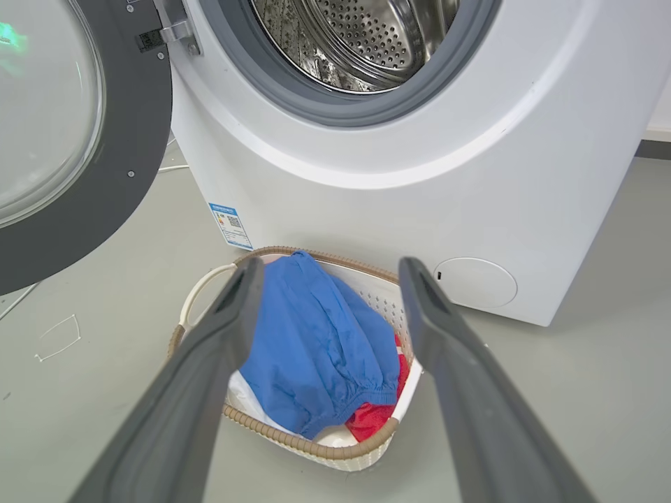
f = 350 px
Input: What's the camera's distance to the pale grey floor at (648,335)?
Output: It's 51.8 cm away.
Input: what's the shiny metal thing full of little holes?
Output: the washer's drum
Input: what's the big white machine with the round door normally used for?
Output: washing clothes
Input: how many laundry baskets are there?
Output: there's one laundry basket.
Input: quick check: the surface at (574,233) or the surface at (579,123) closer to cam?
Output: Looks like the surface at (579,123).
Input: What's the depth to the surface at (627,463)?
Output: Depth: 41.0 cm.
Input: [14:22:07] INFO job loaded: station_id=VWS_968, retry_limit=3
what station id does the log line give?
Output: the station id is VWS_968.
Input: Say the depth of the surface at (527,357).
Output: The depth is 52.2 cm.
